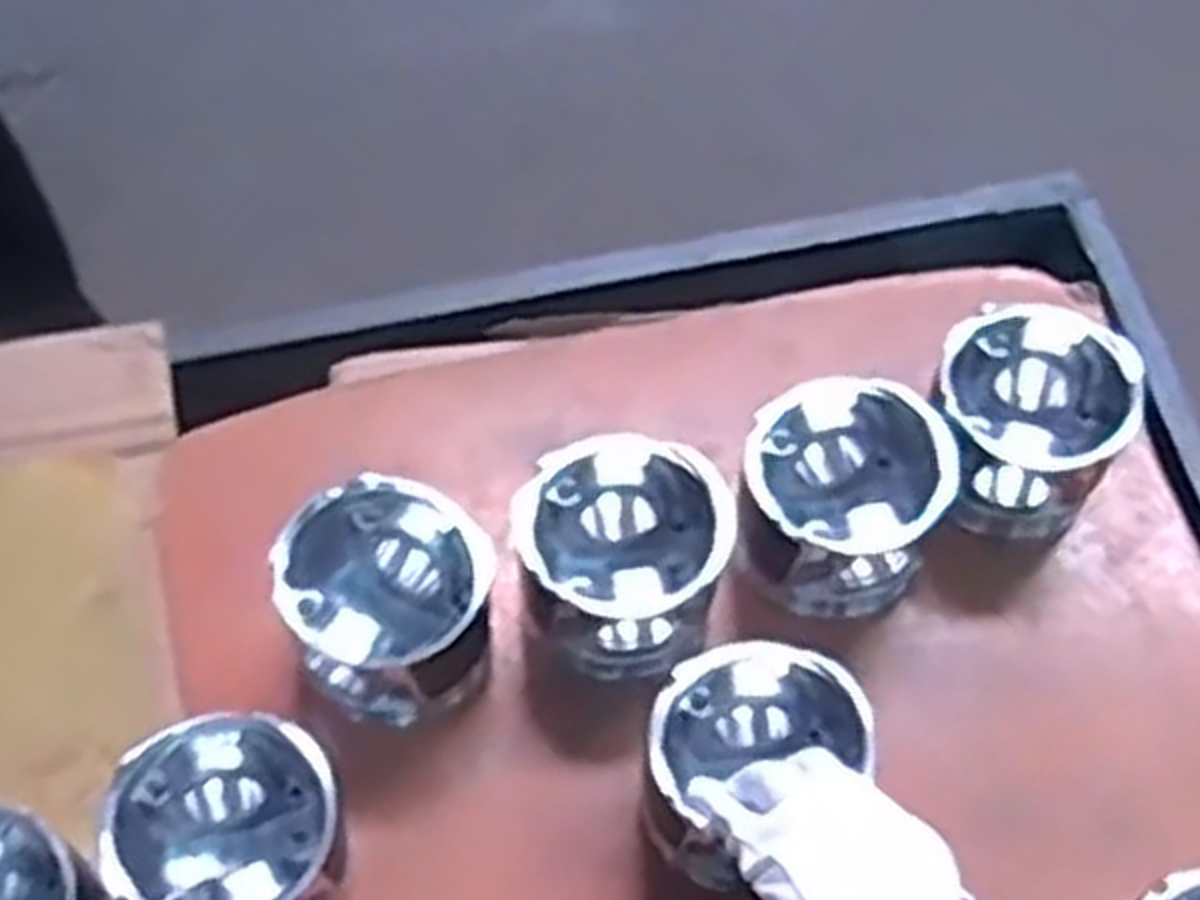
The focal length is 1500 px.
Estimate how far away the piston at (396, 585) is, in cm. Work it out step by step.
Edges: (384, 474), (386, 727)
Real span: about 11.9 cm
Apparent span = sqrt((386 - 384)^2 + (727 - 474)^2) = 253 px
Distance = focal length * real span / apparent span = 1500 * 11.9 / 253 = 70.6 cm
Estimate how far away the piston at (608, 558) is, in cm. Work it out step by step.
Edges: (621, 432), (621, 684)
Real span: about 12.0 cm
Apparent span = 684 - 432 = 252 px
Distance = focal length * real span / apparent span = 1500 * 12.0 / 252 = 71.4 cm
